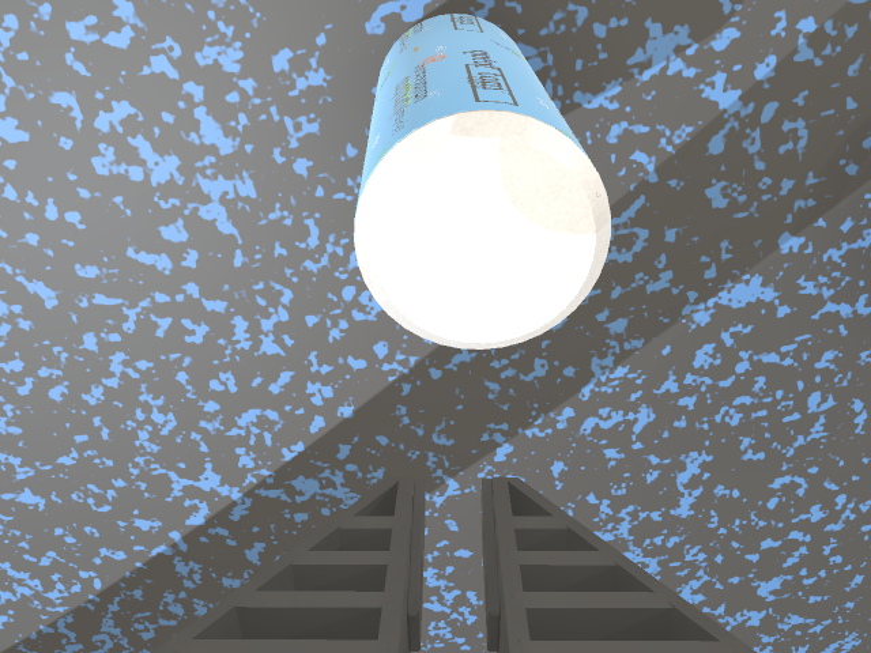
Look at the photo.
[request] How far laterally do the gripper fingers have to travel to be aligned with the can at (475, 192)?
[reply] 0.4 cm right.
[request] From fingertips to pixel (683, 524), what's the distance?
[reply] Approximately 30.7 cm.
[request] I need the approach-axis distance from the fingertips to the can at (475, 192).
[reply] Approximately 6.6 cm.
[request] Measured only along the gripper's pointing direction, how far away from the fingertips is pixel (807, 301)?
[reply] Approximately 20.4 cm.
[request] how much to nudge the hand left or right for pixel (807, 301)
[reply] 14.6 cm right.
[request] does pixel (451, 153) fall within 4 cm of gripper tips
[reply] No.
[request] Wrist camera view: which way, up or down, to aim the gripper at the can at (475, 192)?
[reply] Up.
